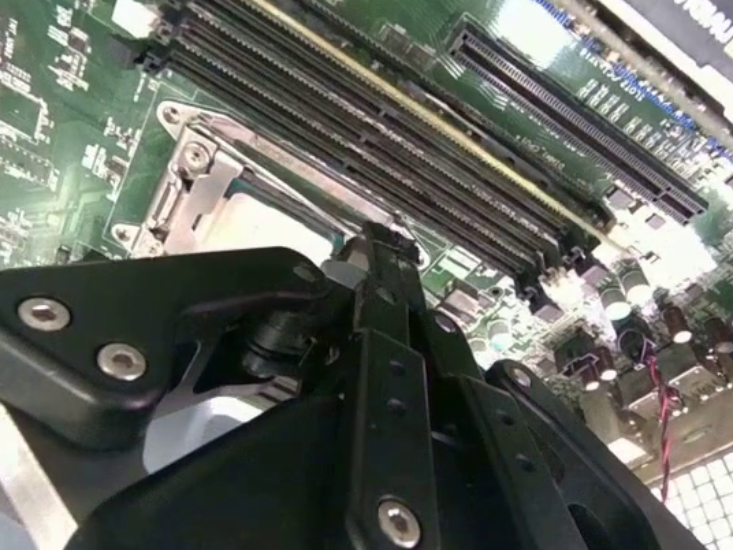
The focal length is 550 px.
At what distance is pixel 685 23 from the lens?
0.256ft

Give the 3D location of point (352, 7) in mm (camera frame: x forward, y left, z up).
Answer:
(144, 4, 71)

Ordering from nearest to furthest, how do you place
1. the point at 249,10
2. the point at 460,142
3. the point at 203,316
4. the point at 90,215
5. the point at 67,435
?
the point at 67,435
the point at 203,316
the point at 249,10
the point at 460,142
the point at 90,215

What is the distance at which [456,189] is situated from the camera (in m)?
0.171

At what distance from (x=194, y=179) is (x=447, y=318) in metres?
0.099

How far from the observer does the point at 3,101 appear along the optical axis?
0.561 ft

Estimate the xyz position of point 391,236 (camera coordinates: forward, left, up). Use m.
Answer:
(0.153, -0.007, 0.011)

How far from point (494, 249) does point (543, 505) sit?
0.116 meters

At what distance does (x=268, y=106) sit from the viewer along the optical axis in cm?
16.0

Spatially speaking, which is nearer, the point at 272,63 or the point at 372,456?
the point at 372,456

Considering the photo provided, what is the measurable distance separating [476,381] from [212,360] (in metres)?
0.050

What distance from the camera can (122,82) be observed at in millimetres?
163

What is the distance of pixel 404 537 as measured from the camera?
61 millimetres

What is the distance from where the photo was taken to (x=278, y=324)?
0.344 feet

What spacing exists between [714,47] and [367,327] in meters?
0.068

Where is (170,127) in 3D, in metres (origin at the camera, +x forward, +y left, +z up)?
(0.169, 0.062, 0.046)

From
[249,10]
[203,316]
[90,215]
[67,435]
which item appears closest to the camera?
[67,435]

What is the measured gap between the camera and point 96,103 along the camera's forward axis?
0.553 feet

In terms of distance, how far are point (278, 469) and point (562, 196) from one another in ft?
0.435

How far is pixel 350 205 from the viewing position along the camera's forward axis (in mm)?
180

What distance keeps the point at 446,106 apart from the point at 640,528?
0.380 ft

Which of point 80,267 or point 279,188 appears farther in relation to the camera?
point 279,188

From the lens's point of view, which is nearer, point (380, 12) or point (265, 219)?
point (380, 12)
